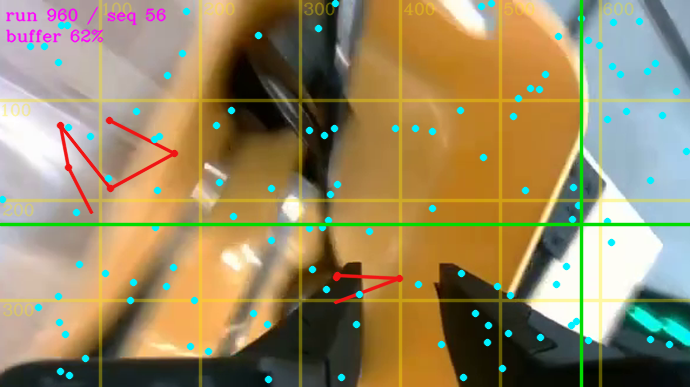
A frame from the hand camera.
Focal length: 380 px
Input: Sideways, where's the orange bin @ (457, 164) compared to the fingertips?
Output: Right: 3.1 centimeters
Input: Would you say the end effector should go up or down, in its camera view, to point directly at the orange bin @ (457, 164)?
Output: Up
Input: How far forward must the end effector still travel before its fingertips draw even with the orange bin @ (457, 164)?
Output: Around 8.0 centimeters
